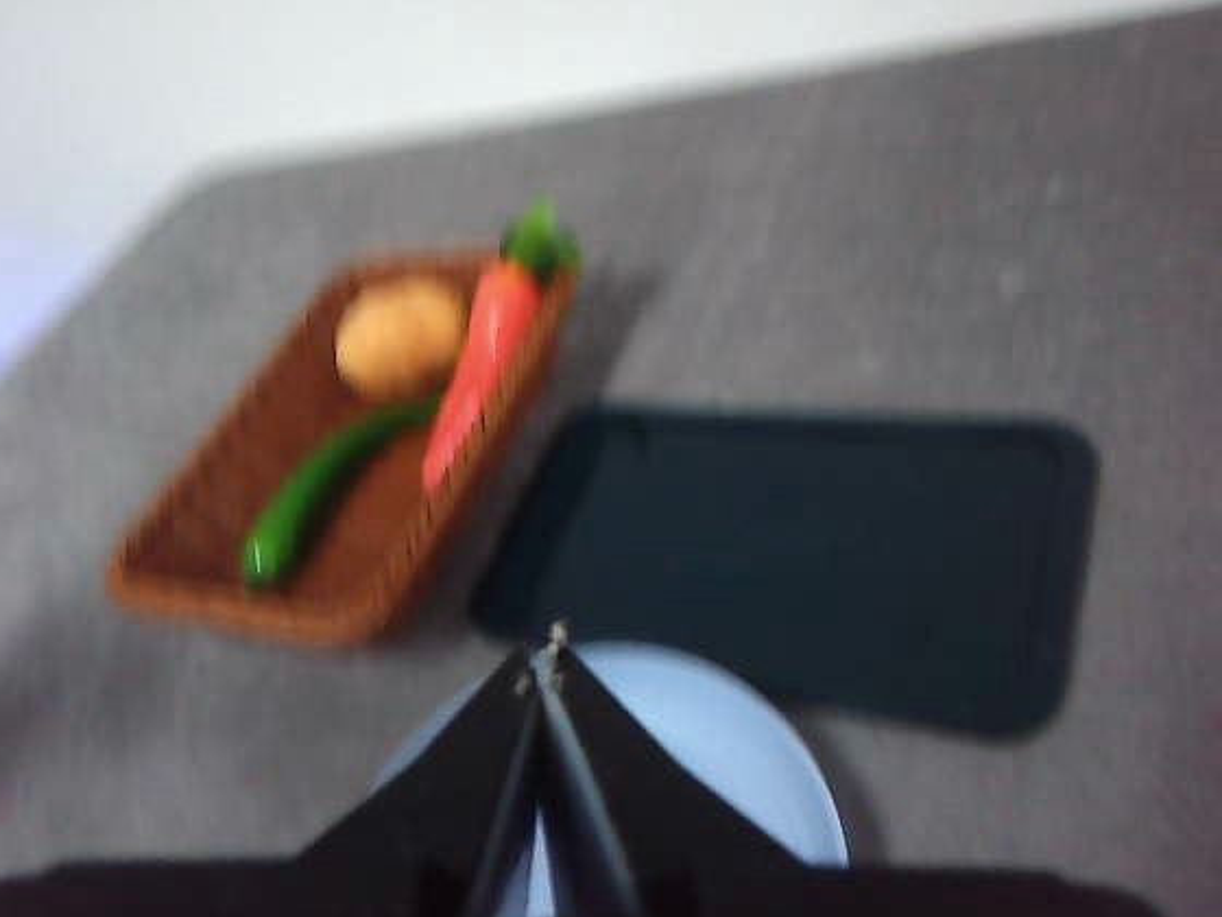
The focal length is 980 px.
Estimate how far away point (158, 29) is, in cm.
92.6
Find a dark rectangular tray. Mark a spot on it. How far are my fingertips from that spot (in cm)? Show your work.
Where the fingertips would meet: at (548, 718), depth ≈ 12.3 cm
Dark rectangular tray: at (795, 553), depth ≈ 44.9 cm
Forward = object depth - fingertip depth = 44.9 - 12.3 = 32.6 cm
Right of the fingertips ≈ 11.5 cm
Down from the fingertips ≈ 0.3 cm
Straight-line distance = sqrt(forward^2 + right^2 + down^2) = sqrt(32.6^2 + 11.5^2 + 0.3^2) = 34.6 cm
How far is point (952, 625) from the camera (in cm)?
40.0
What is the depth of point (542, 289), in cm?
56.3
